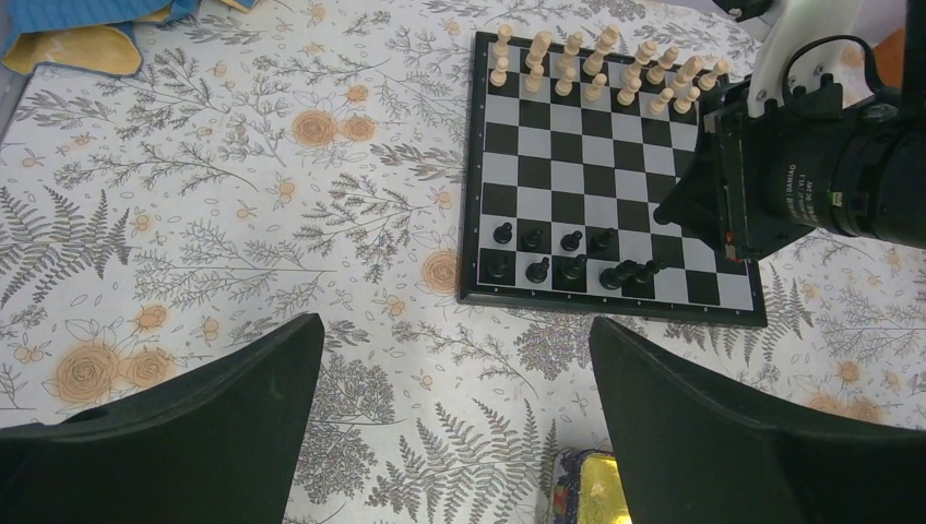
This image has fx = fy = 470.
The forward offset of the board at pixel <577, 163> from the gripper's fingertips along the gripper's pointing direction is 27.9 cm.
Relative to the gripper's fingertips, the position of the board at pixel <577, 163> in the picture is higher.
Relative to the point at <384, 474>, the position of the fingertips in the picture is higher.
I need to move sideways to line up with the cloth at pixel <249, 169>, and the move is 18.8 cm left.
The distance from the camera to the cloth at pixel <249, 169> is 41.1 cm.
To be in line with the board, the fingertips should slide 10.7 cm right.
